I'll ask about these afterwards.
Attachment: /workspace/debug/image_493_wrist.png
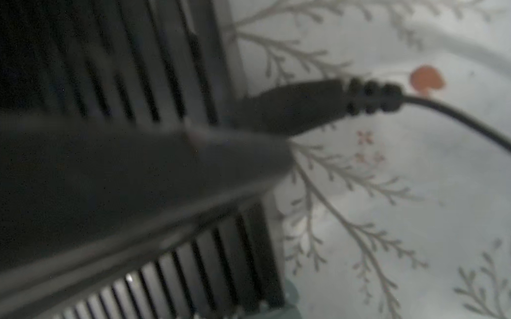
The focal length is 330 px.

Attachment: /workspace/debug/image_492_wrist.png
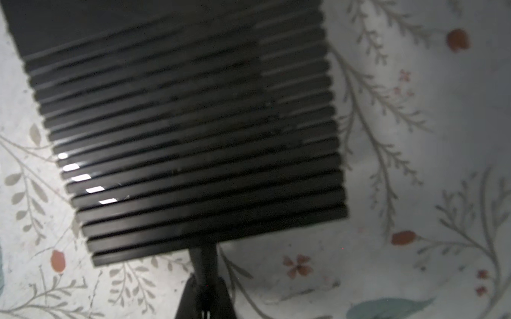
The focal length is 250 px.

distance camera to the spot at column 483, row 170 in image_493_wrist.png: 8.0 cm
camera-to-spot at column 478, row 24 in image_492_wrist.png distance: 8.5 cm
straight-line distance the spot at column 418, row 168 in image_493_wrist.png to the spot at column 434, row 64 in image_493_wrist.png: 2.1 cm
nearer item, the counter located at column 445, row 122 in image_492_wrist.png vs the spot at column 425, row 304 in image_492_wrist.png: the counter located at column 445, row 122 in image_492_wrist.png
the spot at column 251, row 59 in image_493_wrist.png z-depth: 7.3 cm
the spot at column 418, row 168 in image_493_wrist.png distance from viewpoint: 7.9 cm
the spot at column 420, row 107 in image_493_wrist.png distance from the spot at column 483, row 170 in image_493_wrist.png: 2.0 cm
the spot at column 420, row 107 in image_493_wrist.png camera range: 7.6 cm
